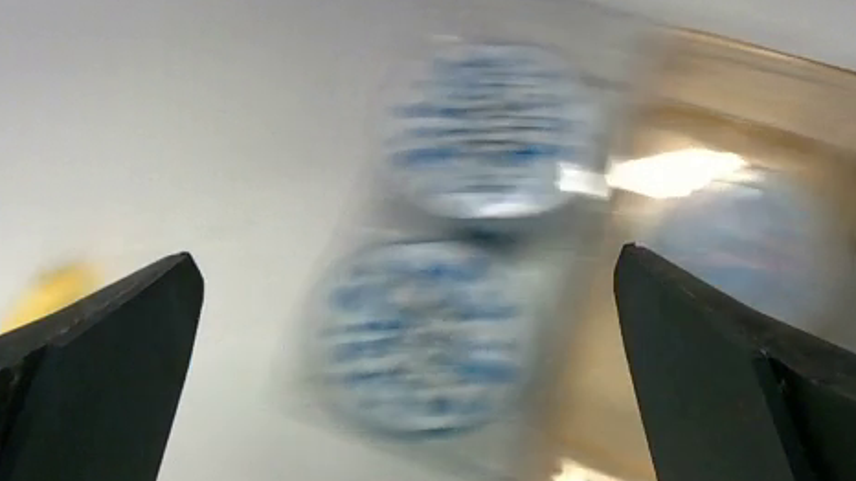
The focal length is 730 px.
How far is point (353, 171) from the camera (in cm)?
30.9
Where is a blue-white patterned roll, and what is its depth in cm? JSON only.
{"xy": [421, 340], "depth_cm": 29.0}
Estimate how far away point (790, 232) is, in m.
0.227
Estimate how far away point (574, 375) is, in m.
0.280
